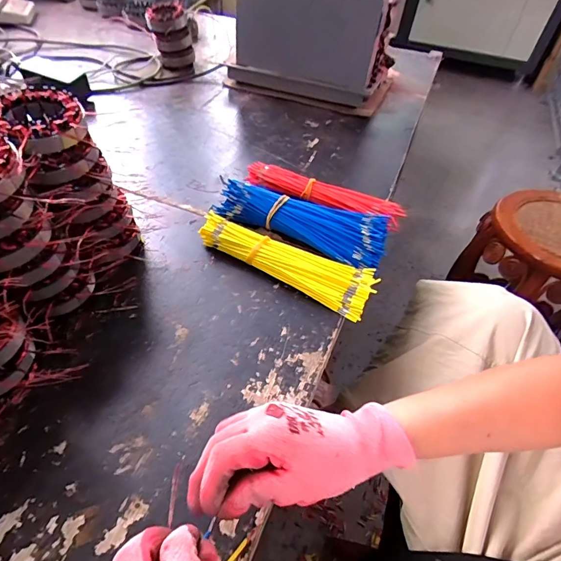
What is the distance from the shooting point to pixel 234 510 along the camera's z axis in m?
0.256

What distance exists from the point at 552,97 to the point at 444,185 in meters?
0.881

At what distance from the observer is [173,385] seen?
1.292ft

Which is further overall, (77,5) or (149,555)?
(77,5)

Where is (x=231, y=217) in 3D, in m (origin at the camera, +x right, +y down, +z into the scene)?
(-0.074, -0.091, 0.563)

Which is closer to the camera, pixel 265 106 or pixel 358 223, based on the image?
pixel 358 223

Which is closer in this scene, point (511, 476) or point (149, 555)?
point (149, 555)

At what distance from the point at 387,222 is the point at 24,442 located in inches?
19.70

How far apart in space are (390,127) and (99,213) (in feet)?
2.007

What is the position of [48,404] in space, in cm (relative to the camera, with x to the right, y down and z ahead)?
(-23.1, 12.4, 37.0)

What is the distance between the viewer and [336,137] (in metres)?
0.778

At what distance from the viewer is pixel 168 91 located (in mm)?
874

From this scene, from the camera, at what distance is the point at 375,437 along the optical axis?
0.917 ft

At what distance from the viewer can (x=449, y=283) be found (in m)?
0.597

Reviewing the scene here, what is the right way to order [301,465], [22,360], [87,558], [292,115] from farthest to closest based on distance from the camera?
1. [292,115]
2. [22,360]
3. [87,558]
4. [301,465]

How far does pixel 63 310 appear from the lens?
43.2cm

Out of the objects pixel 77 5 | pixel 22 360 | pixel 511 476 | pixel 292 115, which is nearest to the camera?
pixel 22 360

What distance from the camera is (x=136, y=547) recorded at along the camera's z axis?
22.0cm

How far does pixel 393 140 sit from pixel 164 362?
0.607 m

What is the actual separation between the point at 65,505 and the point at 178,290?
252mm

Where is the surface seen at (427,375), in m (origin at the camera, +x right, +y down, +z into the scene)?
(0.190, 0.124, 0.509)

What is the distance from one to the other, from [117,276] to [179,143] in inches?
13.76

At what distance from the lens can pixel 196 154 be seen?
70.0 cm
